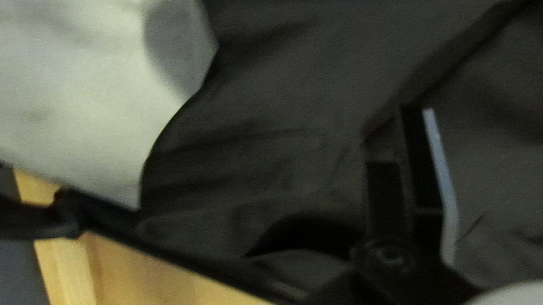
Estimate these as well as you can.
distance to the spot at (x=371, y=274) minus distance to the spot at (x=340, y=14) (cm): -11.9
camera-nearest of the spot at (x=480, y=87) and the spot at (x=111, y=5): spot at (x=480, y=87)
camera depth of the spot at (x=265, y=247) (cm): 31.0
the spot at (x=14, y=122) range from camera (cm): 41.1
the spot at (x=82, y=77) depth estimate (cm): 36.2
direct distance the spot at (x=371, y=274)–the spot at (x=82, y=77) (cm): 29.3
